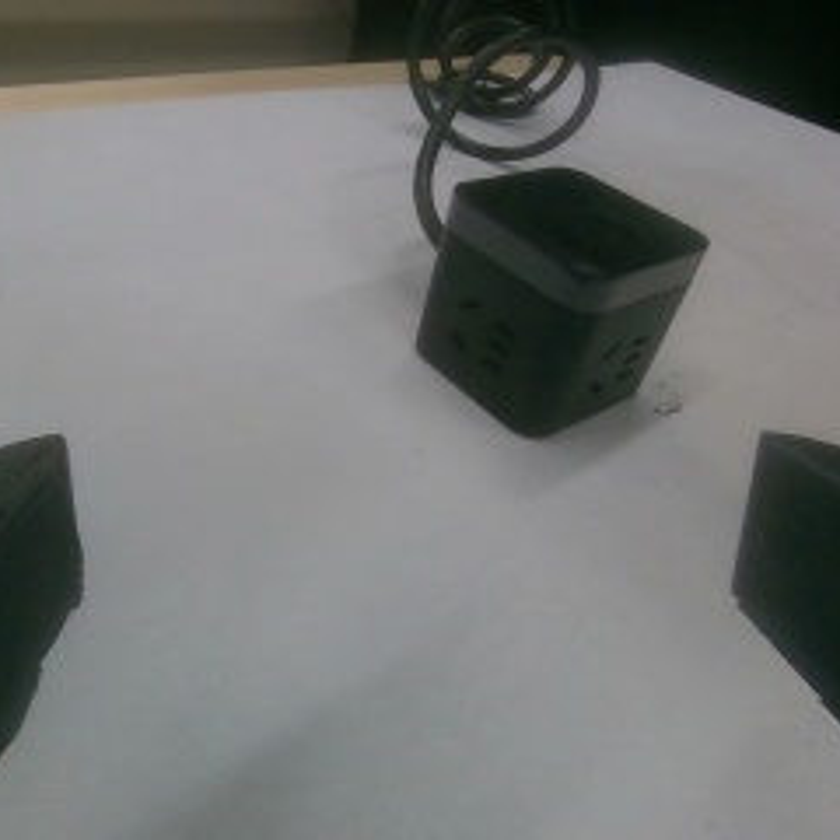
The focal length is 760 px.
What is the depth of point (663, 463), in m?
0.230
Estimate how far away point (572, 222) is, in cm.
21.3
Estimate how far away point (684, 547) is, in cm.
20.4
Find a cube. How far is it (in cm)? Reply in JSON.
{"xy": [558, 299], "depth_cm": 20.1}
